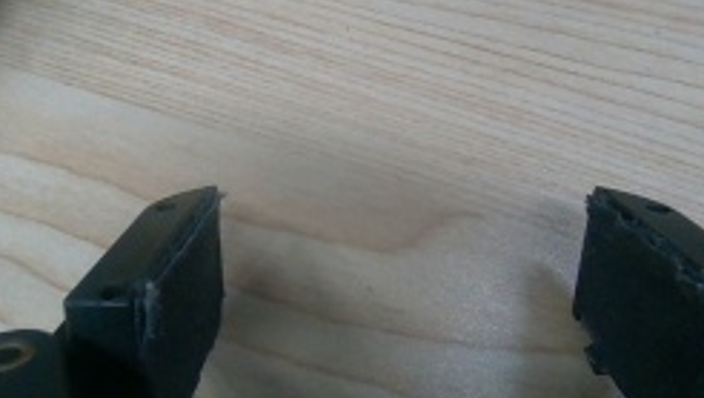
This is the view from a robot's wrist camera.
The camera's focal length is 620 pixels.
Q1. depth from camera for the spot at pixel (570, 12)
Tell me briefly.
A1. Maybe 5.7 inches.

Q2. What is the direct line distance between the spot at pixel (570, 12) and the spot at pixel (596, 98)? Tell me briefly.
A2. Estimated: 1.0 inches.

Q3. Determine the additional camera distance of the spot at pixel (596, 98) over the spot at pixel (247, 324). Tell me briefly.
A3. Something like 1.0 inches.

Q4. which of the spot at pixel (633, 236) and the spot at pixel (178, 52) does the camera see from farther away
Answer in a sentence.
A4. That would be the spot at pixel (178, 52).

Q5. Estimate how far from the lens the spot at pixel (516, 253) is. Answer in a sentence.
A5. It's 4.5 inches away.

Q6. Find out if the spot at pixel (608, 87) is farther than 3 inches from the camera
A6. yes

